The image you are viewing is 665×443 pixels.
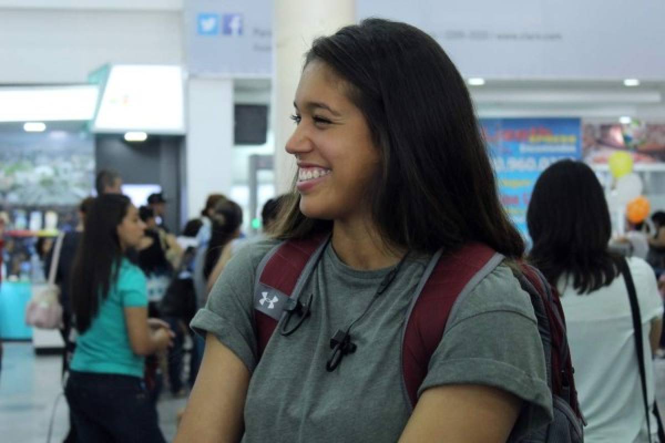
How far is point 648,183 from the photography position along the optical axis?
1505 centimetres

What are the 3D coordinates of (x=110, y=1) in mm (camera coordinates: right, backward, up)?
(-2507, -12164, 2482)

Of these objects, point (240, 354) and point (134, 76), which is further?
point (134, 76)

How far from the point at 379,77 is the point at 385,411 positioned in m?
0.48

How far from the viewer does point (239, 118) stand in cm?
1083

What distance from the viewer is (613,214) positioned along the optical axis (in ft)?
43.8

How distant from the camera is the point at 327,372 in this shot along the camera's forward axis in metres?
1.53

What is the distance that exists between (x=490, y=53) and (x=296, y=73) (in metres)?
6.87

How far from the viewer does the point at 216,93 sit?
38.2 feet

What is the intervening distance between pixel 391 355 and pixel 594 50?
10627mm

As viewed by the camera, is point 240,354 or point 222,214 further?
point 222,214

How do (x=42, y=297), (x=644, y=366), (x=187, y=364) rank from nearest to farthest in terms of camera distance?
1. (x=644, y=366)
2. (x=42, y=297)
3. (x=187, y=364)

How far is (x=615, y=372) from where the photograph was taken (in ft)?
10.4

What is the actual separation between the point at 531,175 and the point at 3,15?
6.28 m

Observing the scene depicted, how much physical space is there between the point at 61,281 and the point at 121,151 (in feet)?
22.5

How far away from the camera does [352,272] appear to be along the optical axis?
1.62 m

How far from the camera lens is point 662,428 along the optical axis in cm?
319

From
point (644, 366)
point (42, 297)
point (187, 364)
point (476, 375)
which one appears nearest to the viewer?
point (476, 375)

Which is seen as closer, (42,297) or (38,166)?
(42,297)

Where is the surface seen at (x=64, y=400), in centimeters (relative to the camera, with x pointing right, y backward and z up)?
(-229, -920, -153)

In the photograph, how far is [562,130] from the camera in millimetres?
12875

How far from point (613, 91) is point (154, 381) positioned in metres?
8.73

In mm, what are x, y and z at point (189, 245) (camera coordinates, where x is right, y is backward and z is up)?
(-1224, -9234, -202)
